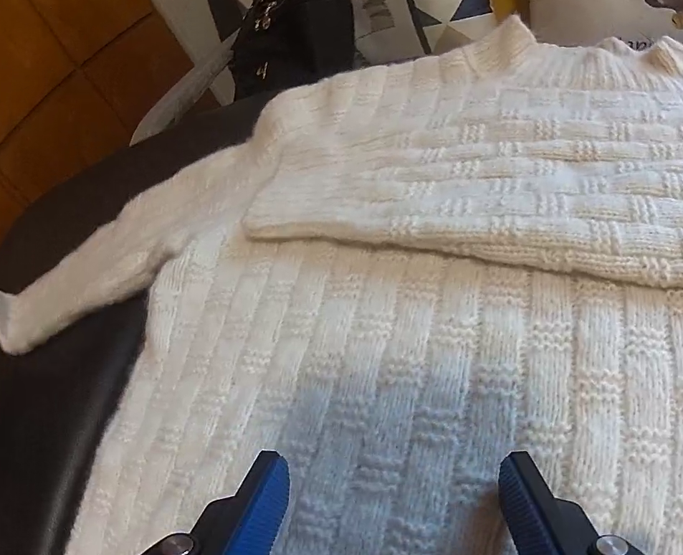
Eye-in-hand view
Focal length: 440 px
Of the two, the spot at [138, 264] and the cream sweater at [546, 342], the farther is the spot at [138, 264].
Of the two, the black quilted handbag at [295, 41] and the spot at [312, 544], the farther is the black quilted handbag at [295, 41].
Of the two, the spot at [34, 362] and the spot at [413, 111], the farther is the spot at [34, 362].
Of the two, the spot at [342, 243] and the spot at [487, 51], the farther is the spot at [487, 51].
